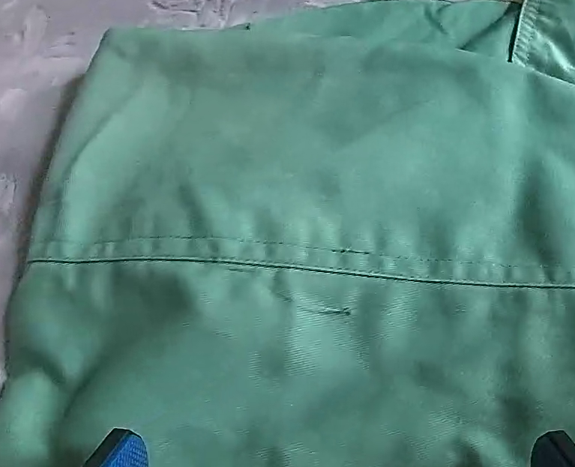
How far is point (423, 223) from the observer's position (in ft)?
0.639

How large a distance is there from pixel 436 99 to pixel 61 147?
0.663 feet

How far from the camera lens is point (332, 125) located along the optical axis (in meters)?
0.228

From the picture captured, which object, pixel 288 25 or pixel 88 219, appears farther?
pixel 288 25

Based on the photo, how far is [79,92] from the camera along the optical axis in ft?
0.787

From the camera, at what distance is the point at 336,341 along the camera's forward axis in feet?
0.559

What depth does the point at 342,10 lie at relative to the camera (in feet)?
0.919

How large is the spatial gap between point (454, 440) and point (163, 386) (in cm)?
11.1

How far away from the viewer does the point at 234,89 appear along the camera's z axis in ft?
0.790

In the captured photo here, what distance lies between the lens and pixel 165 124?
0.227m

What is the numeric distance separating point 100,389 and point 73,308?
0.038m

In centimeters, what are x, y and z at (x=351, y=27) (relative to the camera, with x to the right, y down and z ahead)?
(3.8, -13.4, 27.2)

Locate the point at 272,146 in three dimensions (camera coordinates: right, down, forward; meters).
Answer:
(-0.008, -0.042, 0.221)

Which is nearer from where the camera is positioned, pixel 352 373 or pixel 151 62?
pixel 352 373

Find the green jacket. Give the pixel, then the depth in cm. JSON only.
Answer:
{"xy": [371, 237], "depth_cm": 19.2}

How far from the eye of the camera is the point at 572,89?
0.234 m

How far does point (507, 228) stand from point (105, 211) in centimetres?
18.4
